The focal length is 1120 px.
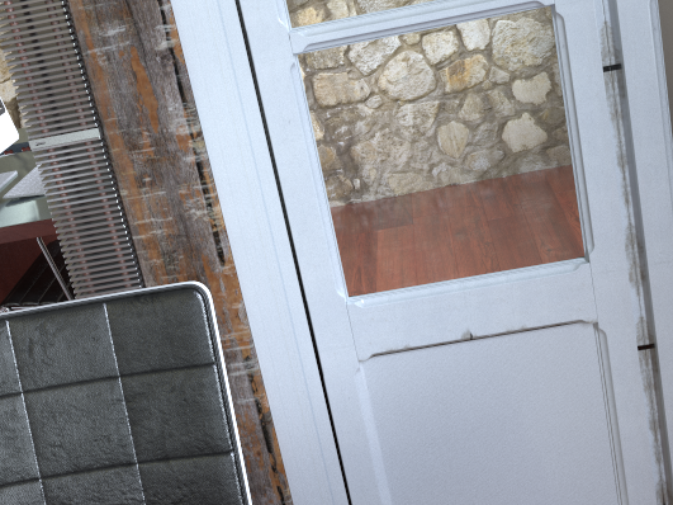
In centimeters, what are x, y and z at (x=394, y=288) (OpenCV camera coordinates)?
(10, 6, 185)

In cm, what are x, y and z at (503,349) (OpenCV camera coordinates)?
(28, 16, 188)

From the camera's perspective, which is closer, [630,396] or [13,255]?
[630,396]

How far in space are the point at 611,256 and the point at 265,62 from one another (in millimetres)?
632

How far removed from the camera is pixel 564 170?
5.81ft

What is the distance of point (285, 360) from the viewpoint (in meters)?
1.89

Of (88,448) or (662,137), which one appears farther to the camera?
(662,137)

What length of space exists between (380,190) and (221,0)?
387 millimetres

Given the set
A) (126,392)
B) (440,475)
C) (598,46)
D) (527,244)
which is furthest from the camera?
(440,475)

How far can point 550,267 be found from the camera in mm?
1823

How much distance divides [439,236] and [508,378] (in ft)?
0.93

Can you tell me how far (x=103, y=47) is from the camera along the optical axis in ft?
5.62

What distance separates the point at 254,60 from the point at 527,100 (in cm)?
43

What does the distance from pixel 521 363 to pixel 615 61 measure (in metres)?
0.52

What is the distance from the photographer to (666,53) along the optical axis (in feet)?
5.58

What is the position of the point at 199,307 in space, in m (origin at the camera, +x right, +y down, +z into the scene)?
(-0.18, 0.07, 1.51)

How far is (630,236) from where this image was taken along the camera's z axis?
5.95 ft

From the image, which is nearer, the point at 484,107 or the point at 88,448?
the point at 88,448

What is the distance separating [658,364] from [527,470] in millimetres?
292

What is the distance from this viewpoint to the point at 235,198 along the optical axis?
1795mm

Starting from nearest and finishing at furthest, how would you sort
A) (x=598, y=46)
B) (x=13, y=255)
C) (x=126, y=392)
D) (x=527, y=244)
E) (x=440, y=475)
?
(x=126, y=392) → (x=598, y=46) → (x=527, y=244) → (x=440, y=475) → (x=13, y=255)

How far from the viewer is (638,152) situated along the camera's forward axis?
1.74 metres

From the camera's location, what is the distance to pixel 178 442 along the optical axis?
5.05 ft
